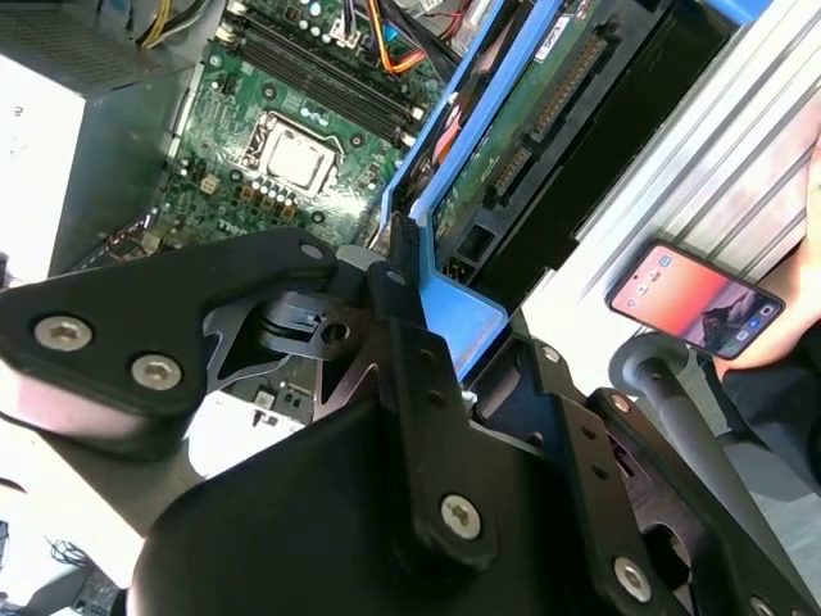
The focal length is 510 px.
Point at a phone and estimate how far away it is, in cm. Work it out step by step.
Pixel: (671, 291)
Edge pixels: (679, 338), (712, 265)
Size in the image = sqrt((712 - 679)^2 + (338 - 265)^2) = 80 px
True size: about 7.9 cm
Distance = focal length * true size / size in the image = 510 * 7.9 / 80 = 50.4 cm
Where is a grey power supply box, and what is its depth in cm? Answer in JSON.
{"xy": [90, 103], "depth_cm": 26.4}
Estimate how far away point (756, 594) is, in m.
0.080
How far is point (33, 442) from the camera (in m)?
0.062
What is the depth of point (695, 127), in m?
0.411
